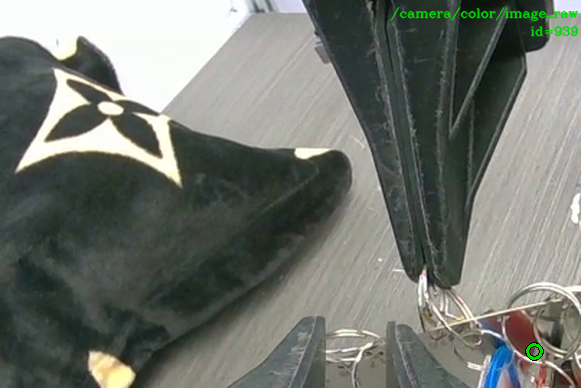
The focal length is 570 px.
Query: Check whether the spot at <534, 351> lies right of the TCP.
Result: yes
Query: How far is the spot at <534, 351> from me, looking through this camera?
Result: 164 mm
